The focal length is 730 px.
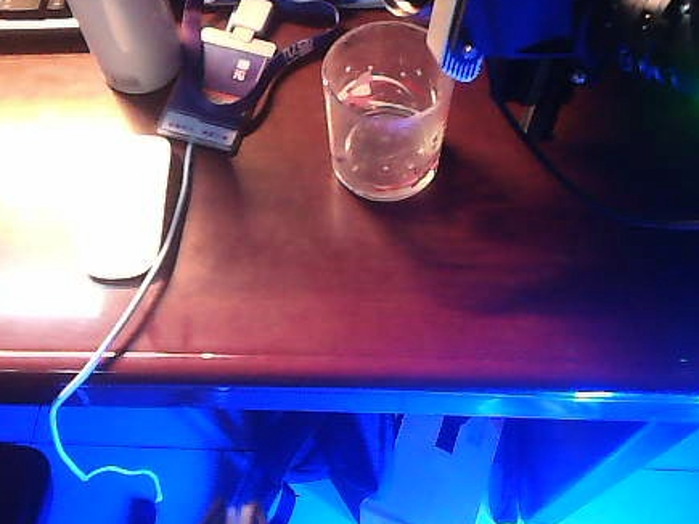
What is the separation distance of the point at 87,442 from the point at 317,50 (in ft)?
3.414

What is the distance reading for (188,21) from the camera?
0.564 metres

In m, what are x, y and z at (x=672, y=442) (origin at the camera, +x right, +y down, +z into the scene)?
(0.321, 0.179, 0.762)

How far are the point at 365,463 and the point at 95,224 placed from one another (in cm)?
76.1

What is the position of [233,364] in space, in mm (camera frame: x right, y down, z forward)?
(-71, 62, 446)

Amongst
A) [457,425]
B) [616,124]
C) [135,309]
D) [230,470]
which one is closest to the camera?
[135,309]

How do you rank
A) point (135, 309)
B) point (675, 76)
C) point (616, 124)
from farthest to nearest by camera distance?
point (616, 124) → point (135, 309) → point (675, 76)

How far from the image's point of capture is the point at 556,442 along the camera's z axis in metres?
1.020

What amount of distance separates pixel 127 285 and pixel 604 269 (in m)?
0.304

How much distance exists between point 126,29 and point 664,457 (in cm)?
122.7

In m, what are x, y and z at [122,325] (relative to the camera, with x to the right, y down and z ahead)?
(-0.142, 0.040, 0.454)

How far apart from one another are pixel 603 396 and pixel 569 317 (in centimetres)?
4.9

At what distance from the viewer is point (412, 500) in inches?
45.36

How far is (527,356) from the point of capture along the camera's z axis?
0.444 meters

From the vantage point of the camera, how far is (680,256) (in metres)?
0.473

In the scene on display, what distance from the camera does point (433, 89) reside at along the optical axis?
1.494 feet

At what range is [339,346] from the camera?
448mm

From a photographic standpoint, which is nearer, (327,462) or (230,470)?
(327,462)

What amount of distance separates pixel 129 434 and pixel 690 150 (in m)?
1.130

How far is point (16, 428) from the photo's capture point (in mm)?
1342

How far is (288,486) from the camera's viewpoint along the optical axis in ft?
4.238

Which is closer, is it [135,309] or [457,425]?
[135,309]

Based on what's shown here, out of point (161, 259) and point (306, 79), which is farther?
point (306, 79)
